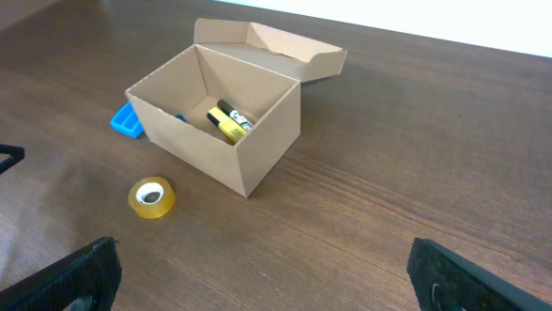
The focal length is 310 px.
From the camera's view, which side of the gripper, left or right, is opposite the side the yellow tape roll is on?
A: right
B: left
A: right
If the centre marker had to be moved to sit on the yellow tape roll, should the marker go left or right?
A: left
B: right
A: left
